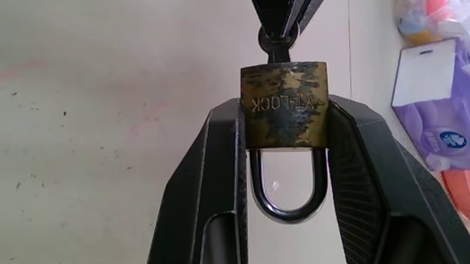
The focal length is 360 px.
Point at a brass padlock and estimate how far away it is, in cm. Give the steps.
Pixel: (283, 105)
Endpoints: (242, 106), (327, 105)
Apparent size = √((327 - 242)² + (106 - 105)²) = 85 px
Physical size ≈ 2.2 cm
Depth = focal length · physical size / apparent size = 360 · 2.2 / 85 = 9.3 cm
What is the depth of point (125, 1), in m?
0.157
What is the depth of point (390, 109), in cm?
36.2
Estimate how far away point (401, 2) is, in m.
0.405
